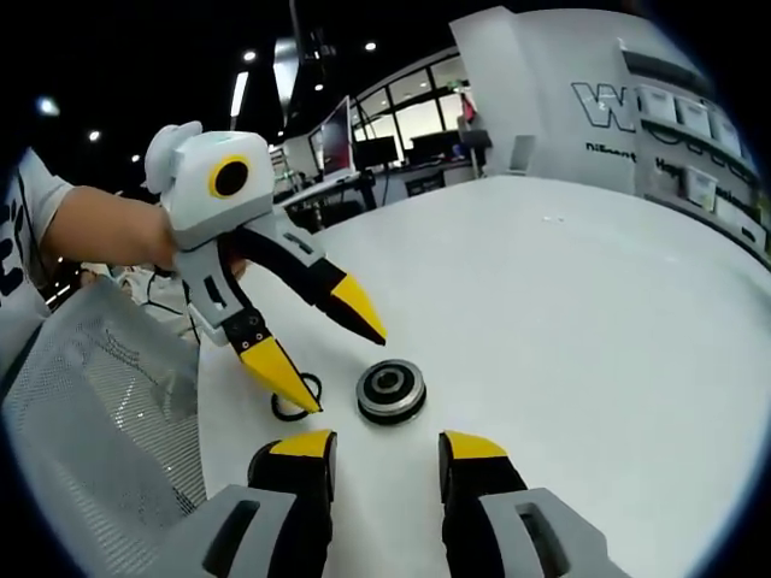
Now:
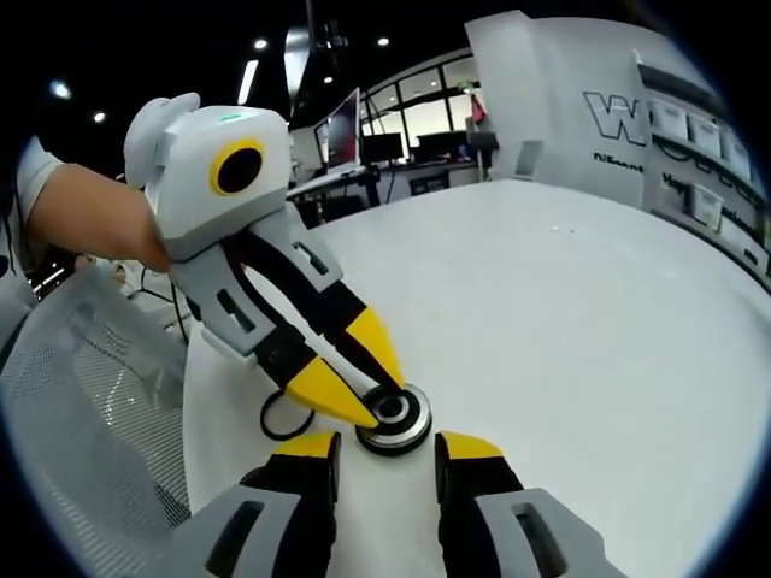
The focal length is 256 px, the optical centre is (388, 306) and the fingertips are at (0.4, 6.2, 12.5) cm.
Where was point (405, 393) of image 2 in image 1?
[400, 367]
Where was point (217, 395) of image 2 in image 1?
[230, 390]
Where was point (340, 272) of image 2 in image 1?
[323, 252]
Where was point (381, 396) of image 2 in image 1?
[379, 370]
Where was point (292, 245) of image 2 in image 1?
[282, 235]
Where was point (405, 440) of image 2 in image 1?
[400, 408]
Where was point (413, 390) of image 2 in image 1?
[408, 365]
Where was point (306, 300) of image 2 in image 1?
[297, 276]
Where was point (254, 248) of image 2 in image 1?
[249, 242]
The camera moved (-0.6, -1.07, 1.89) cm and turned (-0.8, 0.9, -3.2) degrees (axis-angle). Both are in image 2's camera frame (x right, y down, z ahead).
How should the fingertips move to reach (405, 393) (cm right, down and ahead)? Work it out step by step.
Match in image 1: (400, 367)
Lens distortion: too large to triangulate
Estimated depth ≈ 13.7 cm
Right of the camera ≈ 1.0 cm
Down from the camera ≈ 4.9 cm
Offset = (right, down, depth) - fingertips = (1.0, 4.9, 13.7) - (0.4, 6.2, 12.5) = (0.6, -1.3, 1.2) cm
Would the fingertips close on that exact spot? maybe
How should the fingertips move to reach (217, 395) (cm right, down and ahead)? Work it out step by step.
Match in image 1: (230, 390)
Lens distortion: too large to triangulate
Estimated depth ≈ 17.5 cm
Right of the camera ≈ -14.7 cm
Down from the camera ≈ 7.7 cm
Offset = (right, down, depth) - fingertips = (-14.7, 7.7, 17.5) - (0.4, 6.2, 12.5) = (-15.1, 1.5, 5.0) cm
Would the fingertips close on that exact spot? no
